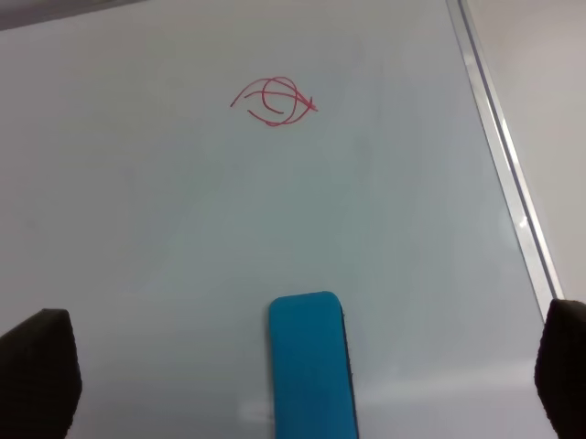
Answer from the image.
Is the point at (351, 321) more in the foreground than the point at (97, 226)? True or false? -> true
How far apart are the point at (183, 277) and the point at (97, 226) in real space, point to point in millimeters? Roughly is fine. Don't use digits. -> ninety-four millimetres
does the point at (108, 122) sit closer to the lens than the point at (183, 277) does
True or false? -> false
What distance separates the point at (108, 122) from the point at (279, 104) in millimeters? Roughly is fine. Don't use digits. -> one hundred sixty-one millimetres
Tell me which of the point at (397, 284) and the point at (279, 104) is more distant from the lens. -> the point at (279, 104)
